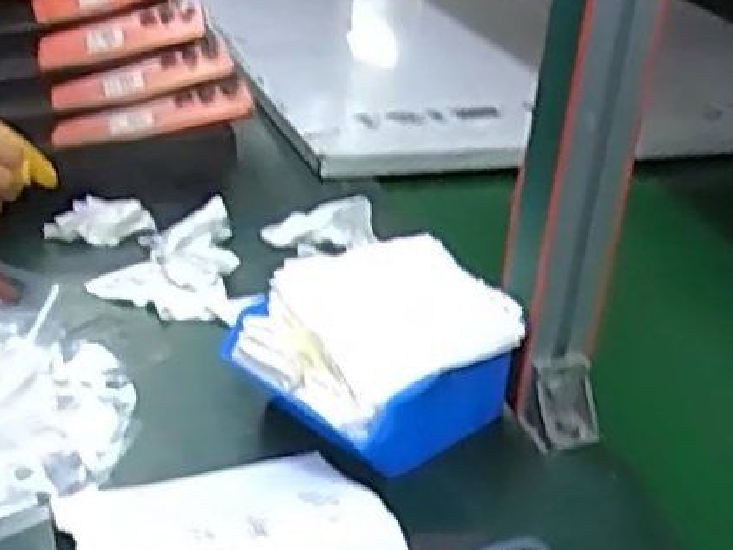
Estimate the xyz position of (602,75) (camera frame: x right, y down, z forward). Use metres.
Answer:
(0.120, -0.100, 0.556)

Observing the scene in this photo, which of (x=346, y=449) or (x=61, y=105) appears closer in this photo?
(x=346, y=449)

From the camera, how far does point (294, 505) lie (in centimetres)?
51.5

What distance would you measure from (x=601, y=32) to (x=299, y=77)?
774 mm

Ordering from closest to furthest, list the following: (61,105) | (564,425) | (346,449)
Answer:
(346,449)
(564,425)
(61,105)

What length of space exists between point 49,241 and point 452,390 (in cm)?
39.4

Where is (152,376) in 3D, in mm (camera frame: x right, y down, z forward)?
(-133, 64, 671)

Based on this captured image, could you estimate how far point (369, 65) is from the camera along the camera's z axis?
5.707ft

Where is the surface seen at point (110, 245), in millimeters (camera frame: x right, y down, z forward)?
(-194, -21, 824)

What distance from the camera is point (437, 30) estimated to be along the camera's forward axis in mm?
1740

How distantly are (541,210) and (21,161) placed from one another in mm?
414

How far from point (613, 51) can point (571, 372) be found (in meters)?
0.189

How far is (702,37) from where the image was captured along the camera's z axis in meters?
1.388

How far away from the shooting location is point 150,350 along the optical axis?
0.691 meters

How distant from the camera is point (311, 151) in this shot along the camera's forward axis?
95.0 centimetres

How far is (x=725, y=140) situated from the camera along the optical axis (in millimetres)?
1121

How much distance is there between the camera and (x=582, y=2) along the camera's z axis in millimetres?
539

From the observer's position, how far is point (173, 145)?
91.6cm

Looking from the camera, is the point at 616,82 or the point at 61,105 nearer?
the point at 616,82

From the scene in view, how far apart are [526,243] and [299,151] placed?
0.383 m

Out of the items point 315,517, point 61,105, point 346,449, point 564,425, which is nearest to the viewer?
point 315,517

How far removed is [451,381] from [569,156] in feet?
0.440

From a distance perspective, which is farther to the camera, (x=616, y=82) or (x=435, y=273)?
(x=435, y=273)
